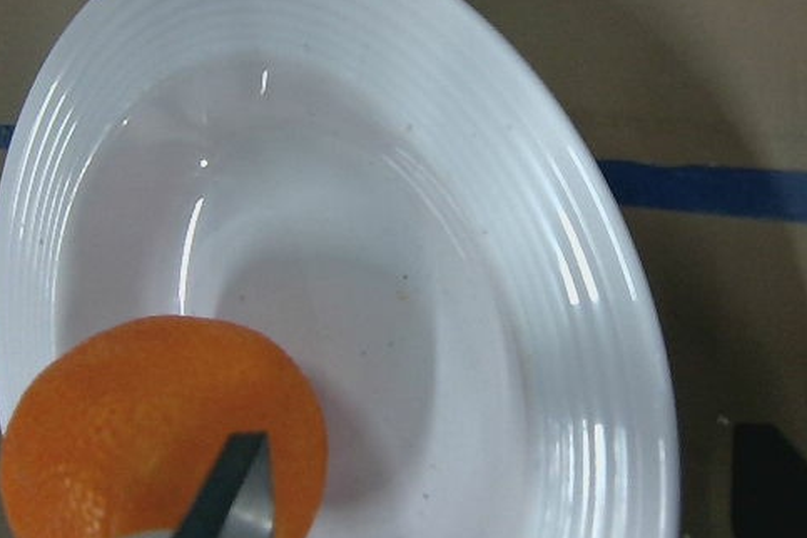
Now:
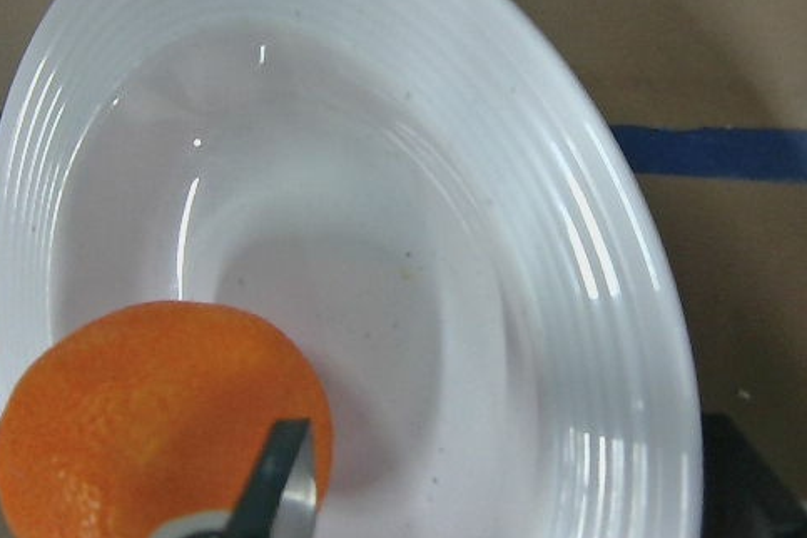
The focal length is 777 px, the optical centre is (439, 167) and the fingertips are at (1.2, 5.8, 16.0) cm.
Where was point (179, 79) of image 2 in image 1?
[187, 103]
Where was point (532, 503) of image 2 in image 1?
[519, 518]
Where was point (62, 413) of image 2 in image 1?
[68, 423]
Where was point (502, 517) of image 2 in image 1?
[490, 532]
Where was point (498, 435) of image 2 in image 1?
[488, 450]
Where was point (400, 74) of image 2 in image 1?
[401, 107]
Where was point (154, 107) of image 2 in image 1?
[162, 129]
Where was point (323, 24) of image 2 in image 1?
[327, 56]
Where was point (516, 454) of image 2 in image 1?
[505, 470]
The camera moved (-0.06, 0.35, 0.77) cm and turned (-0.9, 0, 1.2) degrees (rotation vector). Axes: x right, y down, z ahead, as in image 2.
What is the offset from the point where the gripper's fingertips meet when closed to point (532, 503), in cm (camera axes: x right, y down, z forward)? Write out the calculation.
Match in image 1: (519, 518)
Lens distortion: small
Corrected for the turn = (519, 518) rotated by (0.9, 0, -1.2) degrees = (526, 502)
Shift in x = 526 − 532 = -6 px, too small to triangulate
Estimated depth ≈ 15.7 cm
Right of the camera = (x − centre x) × depth ÷ focal length = (532 − 439) × 15.7 ÷ 777 = 1.9 cm
Down from the camera = (y − centre y) × depth ÷ focal length = (503 − 167) × 15.7 ÷ 777 = 6.8 cm
Offset = (right, down, depth) − fingertips = (1.9, 6.8, 15.7) − (1.2, 5.8, 16.0) = (0.7, 1.0, -0.3) cm
Between the fingers? maybe
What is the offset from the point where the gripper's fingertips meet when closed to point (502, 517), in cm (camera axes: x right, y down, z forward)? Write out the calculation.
Match in image 1: (490, 532)
Lens distortion: small
Corrected for the turn = (490, 532) rotated by (0.9, 0, -1.2) degrees = (497, 516)
Shift in x = 497 − 502 = -5 px, too small to triangulate
Estimated depth ≈ 16.7 cm
Right of the camera = (x − centre x) × depth ÷ focal length = (502 − 439) × 16.7 ÷ 777 = 1.4 cm
Down from the camera = (y − centre y) × depth ÷ focal length = (517 − 167) × 16.7 ÷ 777 = 7.5 cm
Offset = (right, down, depth) − fingertips = (1.4, 7.5, 16.7) − (1.2, 5.8, 16.0) = (0.2, 1.7, 0.7) cm
Between the fingers? no
